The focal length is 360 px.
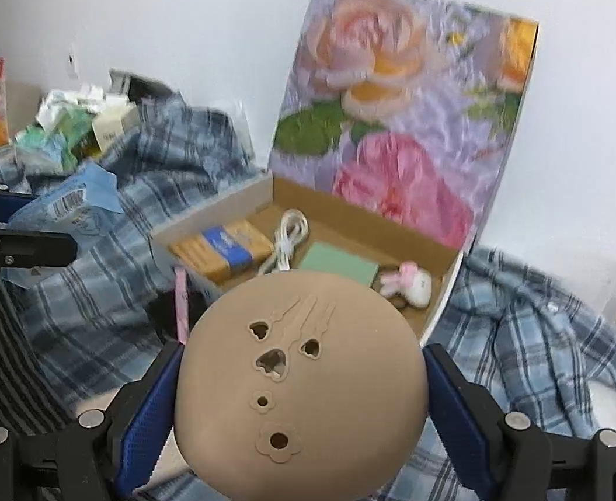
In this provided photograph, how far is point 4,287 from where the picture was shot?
0.743 feet

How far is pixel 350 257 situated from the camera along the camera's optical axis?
1.174 ft

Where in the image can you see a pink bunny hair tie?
[407, 285]

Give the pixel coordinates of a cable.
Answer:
(288, 242)

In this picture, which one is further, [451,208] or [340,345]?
[451,208]

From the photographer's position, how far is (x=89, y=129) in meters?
0.47

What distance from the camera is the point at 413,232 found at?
35.7cm

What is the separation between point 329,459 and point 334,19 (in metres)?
0.48

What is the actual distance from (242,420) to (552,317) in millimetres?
298

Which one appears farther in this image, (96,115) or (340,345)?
(96,115)

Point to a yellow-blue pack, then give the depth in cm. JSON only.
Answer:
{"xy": [223, 247], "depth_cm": 33.3}

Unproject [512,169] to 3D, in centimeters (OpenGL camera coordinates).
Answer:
(25.3, 10.0, -38.5)

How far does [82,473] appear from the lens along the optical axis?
52mm

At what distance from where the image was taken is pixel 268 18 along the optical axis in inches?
18.52

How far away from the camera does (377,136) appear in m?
0.41

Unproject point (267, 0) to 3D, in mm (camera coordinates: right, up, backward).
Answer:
(-60, 385, -456)

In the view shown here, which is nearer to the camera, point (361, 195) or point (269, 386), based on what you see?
point (269, 386)

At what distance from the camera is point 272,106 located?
540 mm

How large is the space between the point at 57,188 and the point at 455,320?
334 millimetres

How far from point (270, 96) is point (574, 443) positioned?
0.57m

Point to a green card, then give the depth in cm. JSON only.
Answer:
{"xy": [340, 262], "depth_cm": 35.1}
